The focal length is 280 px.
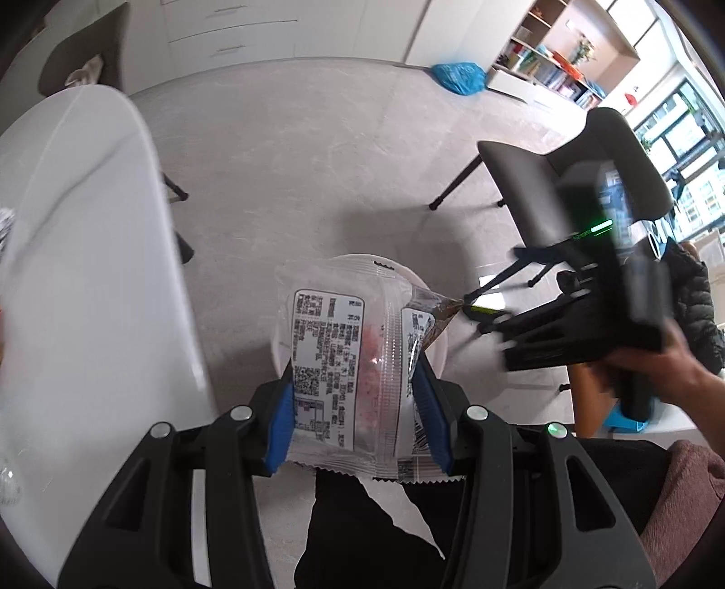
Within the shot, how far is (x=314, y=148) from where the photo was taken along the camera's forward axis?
3.715 feet

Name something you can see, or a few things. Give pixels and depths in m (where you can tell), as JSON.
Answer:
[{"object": "white table", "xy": [90, 281]}, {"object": "white bin", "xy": [437, 349]}, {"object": "dark chair", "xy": [521, 181], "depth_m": 0.715}, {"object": "blue bag", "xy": [460, 77], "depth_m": 1.496}, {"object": "clear plastic wrapper", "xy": [349, 358]}]

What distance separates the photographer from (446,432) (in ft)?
0.234

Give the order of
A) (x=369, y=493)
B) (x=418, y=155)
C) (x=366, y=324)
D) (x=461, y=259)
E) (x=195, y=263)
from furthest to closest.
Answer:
1. (x=418, y=155)
2. (x=461, y=259)
3. (x=195, y=263)
4. (x=369, y=493)
5. (x=366, y=324)

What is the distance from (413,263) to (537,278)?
25.38 inches

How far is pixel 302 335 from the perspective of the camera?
0.107 meters

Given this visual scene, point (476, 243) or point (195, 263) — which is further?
point (476, 243)

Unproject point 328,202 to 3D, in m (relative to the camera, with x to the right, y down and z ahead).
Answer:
(-0.116, -0.367, 1.061)

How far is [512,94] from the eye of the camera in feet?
5.914

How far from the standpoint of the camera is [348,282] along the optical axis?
0.393 feet

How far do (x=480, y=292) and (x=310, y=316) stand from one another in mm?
1030

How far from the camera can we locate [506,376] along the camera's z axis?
102.6 cm

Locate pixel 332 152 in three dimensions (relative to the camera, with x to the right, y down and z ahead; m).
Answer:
(-0.112, -0.648, 1.147)

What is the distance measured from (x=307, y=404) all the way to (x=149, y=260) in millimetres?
138

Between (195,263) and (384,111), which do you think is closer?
(195,263)

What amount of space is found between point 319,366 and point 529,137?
8.137ft

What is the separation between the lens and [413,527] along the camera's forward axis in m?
0.782

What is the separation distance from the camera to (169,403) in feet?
0.407
